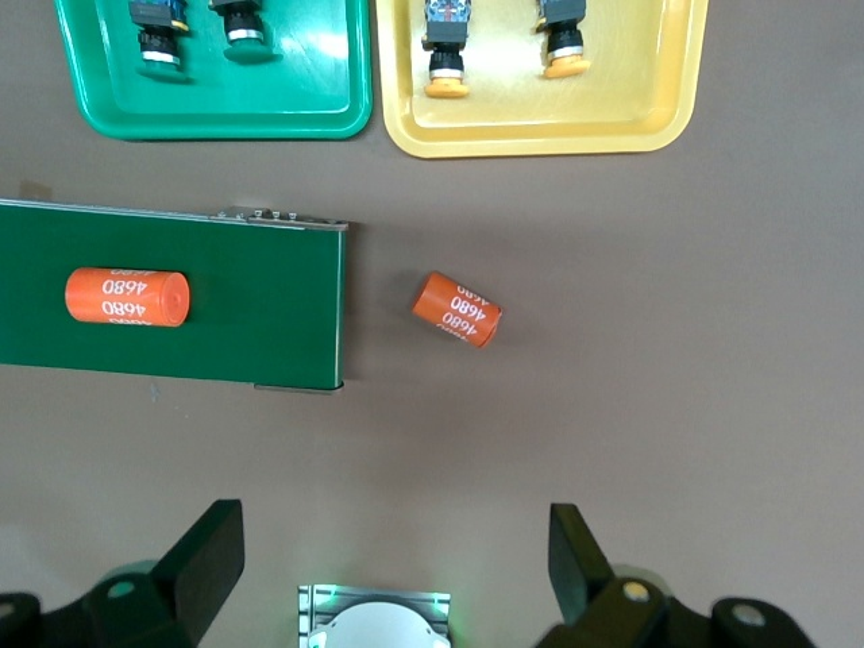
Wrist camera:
For a two-finger grasp, how wide is the orange cylinder seen at (103, 296)? Round it. Reply in plain English. To fit around the orange cylinder seen at (103, 296), the fingers should spread 4 cm.
Give me the depth of the yellow tray seen at (631, 101). Round it. Reply in plain English. The camera sees the yellow tray seen at (631, 101) at a depth of 47 cm.
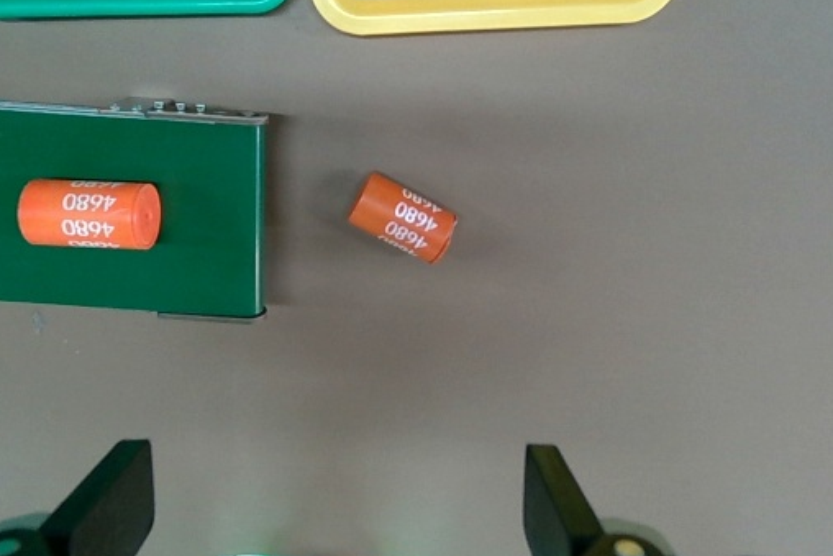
Give me the depth of the orange cylinder seen at (81, 214). Round it. Reply in plain English. The camera sees the orange cylinder seen at (81, 214) at a depth of 43 cm.
